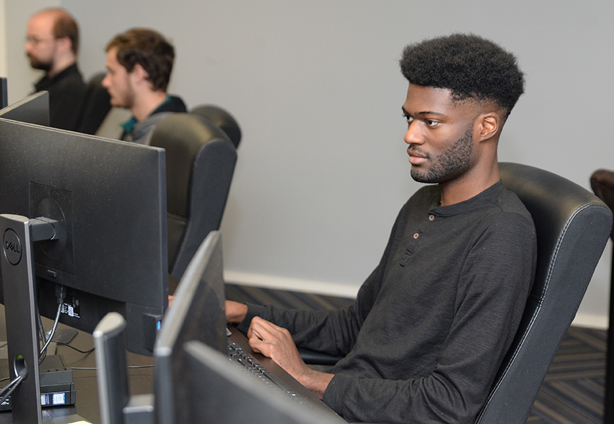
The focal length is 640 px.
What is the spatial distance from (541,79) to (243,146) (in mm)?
1512

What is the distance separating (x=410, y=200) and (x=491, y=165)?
0.88 feet

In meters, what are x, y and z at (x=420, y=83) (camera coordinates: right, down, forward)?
(0.24, -0.27, 1.33)

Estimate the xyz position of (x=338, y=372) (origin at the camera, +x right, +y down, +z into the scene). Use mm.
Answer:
(71, 356, 1408)

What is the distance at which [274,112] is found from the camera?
3.31 metres

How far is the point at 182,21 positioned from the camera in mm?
3445

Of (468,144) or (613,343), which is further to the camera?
(613,343)

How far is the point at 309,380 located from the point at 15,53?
3.21 metres

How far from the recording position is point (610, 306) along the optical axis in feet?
6.79

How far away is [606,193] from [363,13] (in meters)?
1.55

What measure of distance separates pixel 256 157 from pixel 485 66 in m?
2.19

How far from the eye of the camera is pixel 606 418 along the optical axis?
210cm

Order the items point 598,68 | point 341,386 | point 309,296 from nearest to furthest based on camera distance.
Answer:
1. point 341,386
2. point 598,68
3. point 309,296

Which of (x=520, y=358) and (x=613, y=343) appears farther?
(x=613, y=343)

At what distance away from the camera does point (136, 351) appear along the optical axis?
91 centimetres

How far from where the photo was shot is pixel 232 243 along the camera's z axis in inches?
140

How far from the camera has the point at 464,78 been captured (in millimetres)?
1284

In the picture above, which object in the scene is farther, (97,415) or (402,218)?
(402,218)

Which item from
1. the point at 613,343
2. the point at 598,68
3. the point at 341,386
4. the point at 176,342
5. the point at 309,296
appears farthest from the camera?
the point at 309,296

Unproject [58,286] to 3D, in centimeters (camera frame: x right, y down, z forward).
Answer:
(-39, 12, 101)

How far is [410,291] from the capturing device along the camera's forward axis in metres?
1.32

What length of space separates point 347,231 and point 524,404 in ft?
7.04

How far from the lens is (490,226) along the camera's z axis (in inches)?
47.1
